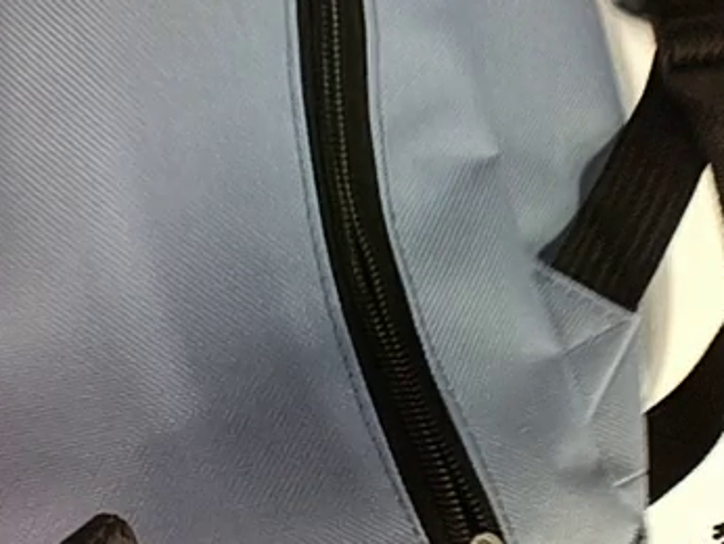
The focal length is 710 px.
sensor-to-point 183,103 distance: 15cm
the zipper located at 360,231 depth value: 15cm
point 323,350 camera distance: 16cm
farthest of point 461,78 and point 21,34: Point 461,78
camera range to point 283,65: 15cm
estimated depth of point 722,363: 21cm
